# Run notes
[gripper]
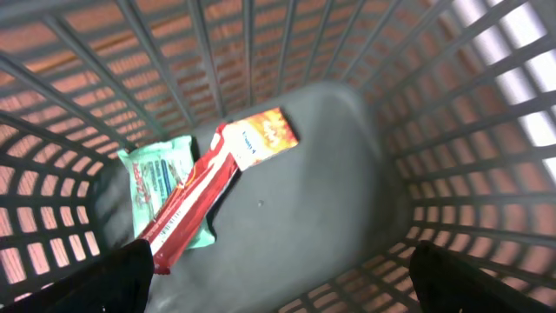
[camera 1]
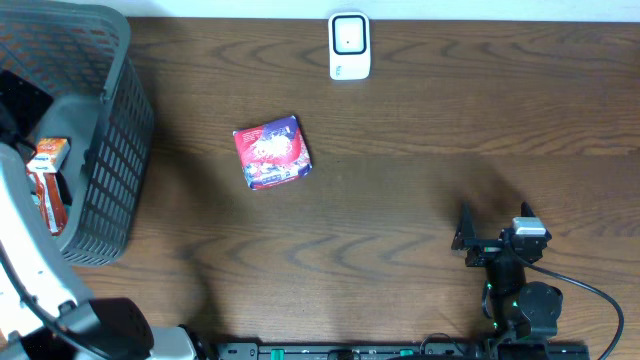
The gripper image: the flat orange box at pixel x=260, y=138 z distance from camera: 31.6cm
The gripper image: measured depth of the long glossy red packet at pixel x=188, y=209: 29.4cm
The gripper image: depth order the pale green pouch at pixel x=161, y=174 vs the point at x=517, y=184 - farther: the pale green pouch at pixel x=161, y=174
